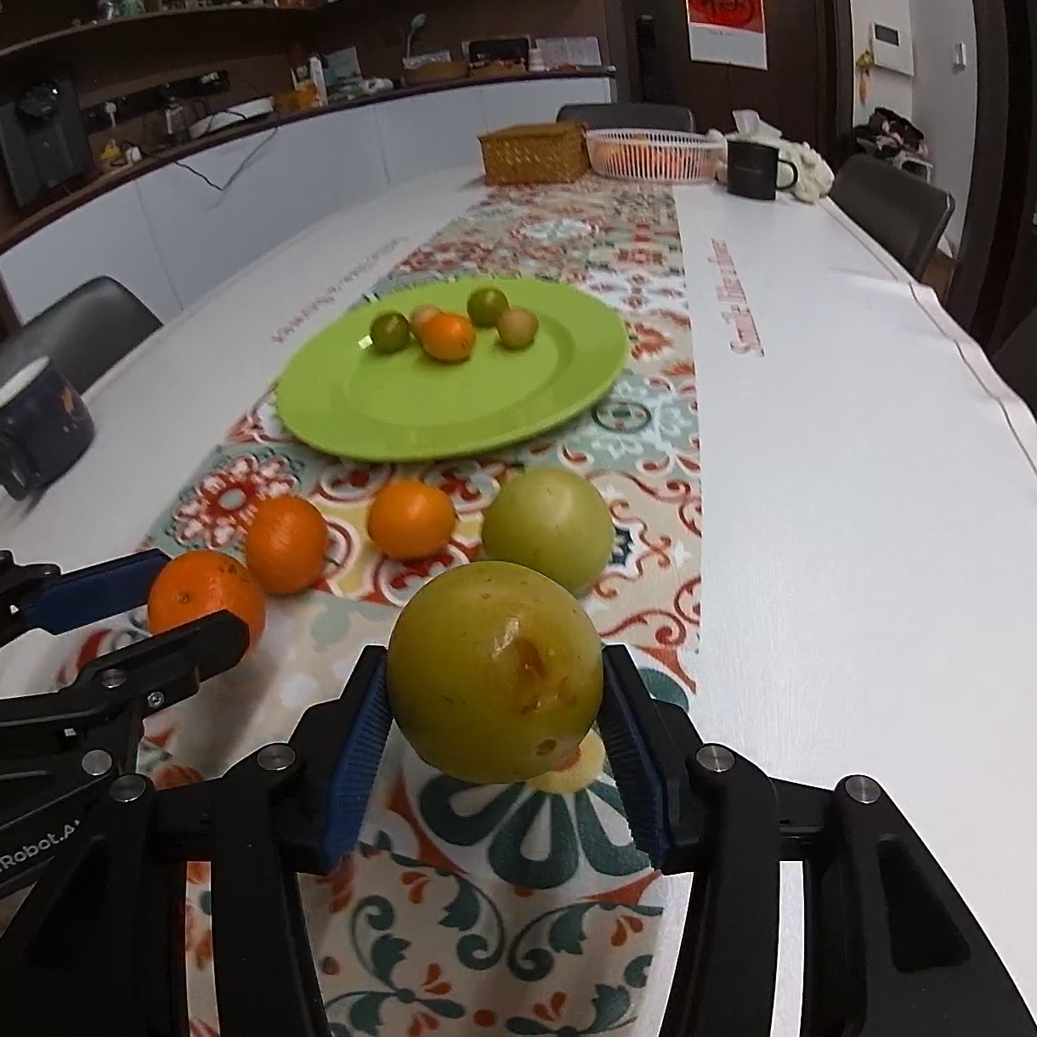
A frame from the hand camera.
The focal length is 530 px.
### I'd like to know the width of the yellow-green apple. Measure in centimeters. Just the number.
4.5

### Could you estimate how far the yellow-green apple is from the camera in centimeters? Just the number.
9.5

